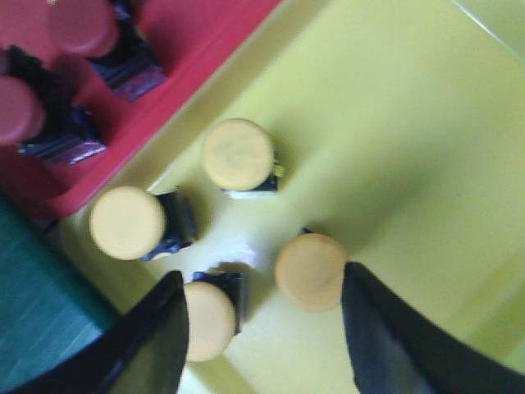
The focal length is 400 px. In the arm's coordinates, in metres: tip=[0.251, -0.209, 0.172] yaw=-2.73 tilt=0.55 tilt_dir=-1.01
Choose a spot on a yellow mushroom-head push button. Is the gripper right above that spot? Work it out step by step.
Yellow mushroom-head push button: pixel (310, 262)
Spot straight below the gripper: (285, 283)
Error right in the picture ≈ 0.013 m
Error up in the picture ≈ 0.010 m
Picture right, in the arm's axes = (cos(yaw), sin(yaw)) = (cos(-2.73), sin(-2.73)) = (-0.916, -0.400)
Picture up, in the arm's axes = (-sin(yaw), cos(yaw)) = (0.400, -0.916)
Move = error right · picture right + error up · picture up = 0.013 · (-0.916, -0.400) + 0.010 · (0.400, -0.916) = (-0.008, -0.014) m
New position = tip + move = (0.251, -0.209) + (-0.008, -0.014) = (0.243, -0.223) m
Length of the move = √((-0.008)² + (-0.014)²) = 0.016 m
Lined up (within 0.02 m)? 0.016 < 0.02, so yes
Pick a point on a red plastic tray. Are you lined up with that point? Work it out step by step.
Red plastic tray: pixel (192, 34)
Spot straight below the gripper: (285, 283)
Error right in the picture ≈ -0.065 m
Error up in the picture ≈ 0.172 m
Picture right, in the arm's axes = (cos(yaw), sin(yaw)) = (cos(-2.73), sin(-2.73)) = (-0.916, -0.400)
Picture up, in the arm's axes = (-sin(yaw), cos(yaw)) = (0.400, -0.916)
Move = error right · picture right + error up · picture up = -0.065 · (-0.916, -0.400) + 0.172 · (0.400, -0.916) = (0.128, -0.132) m
New position = tip + move = (0.251, -0.209) + (0.128, -0.132) = (0.379, -0.341) m
Length of the move = √(0.128² + (-0.132)²) = 0.184 m
Lined up (within 0.02 m)? 0.184 ≥ 0.02, so no
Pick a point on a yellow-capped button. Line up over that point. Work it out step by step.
Yellow-capped button: pixel (126, 219)
Spot straight below the gripper: (285, 283)
Error right in the picture ≈ -0.079 m
Error up in the picture ≈ 0.032 m
Picture right, in the arm's axes = (cos(yaw), sin(yaw)) = (cos(-2.73), sin(-2.73)) = (-0.916, -0.400)
Picture up, in the arm's axes = (-sin(yaw), cos(yaw)) = (0.400, -0.916)
Move = error right · picture right + error up · picture up = -0.079 · (-0.916, -0.400) + 0.032 · (0.400, -0.916) = (0.085, 0.002) m
New position = tip + move = (0.251, -0.209) + (0.085, 0.002) = (0.336, -0.207) m
Length of the move = √(0.085² + 0.002²) = 0.085 m
Lined up already (within 0.02 m)? 0.085 ≥ 0.02, so no
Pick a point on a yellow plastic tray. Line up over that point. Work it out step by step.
Yellow plastic tray: pixel (389, 103)
Spot straight below the gripper: (285, 283)
Error right in the picture ≈ 0.071 m
Error up in the picture ≈ 0.115 m
Picture right, in the arm's axes = (cos(yaw), sin(yaw)) = (cos(-2.73), sin(-2.73)) = (-0.916, -0.400)
Picture up, in the arm's axes = (-sin(yaw), cos(yaw)) = (0.400, -0.916)
Move = error right · picture right + error up · picture up = 0.071 · (-0.916, -0.400) + 0.115 · (0.400, -0.916) = (-0.019, -0.134) m
New position = tip + move = (0.251, -0.209) + (-0.019, -0.134) = (0.232, -0.343) m
Length of the move = √((-0.019)² + (-0.134)²) = 0.135 m
Lined up already (within 0.02 m)? 0.135 ≥ 0.02, so no
